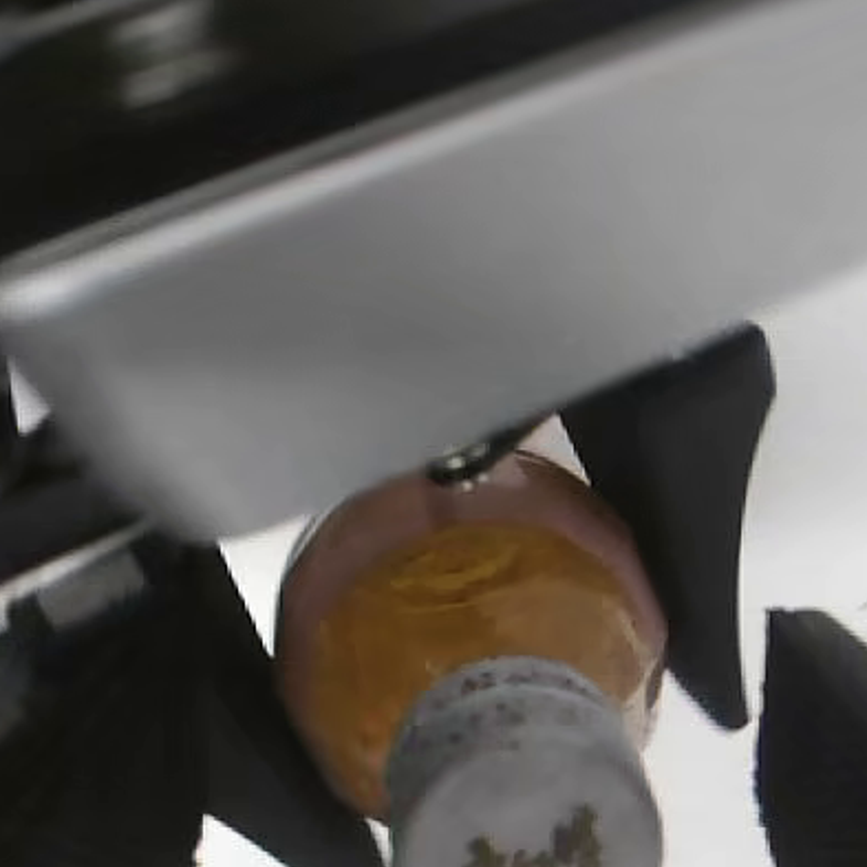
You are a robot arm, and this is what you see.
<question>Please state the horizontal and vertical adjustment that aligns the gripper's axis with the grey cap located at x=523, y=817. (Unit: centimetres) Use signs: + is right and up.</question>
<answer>0.3, -0.7</answer>
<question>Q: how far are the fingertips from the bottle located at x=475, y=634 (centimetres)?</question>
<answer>2.0</answer>
